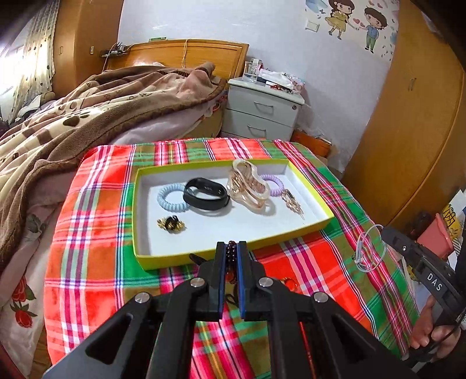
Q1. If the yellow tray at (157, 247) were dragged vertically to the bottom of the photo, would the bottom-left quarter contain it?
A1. yes

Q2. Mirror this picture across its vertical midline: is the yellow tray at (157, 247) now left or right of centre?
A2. right

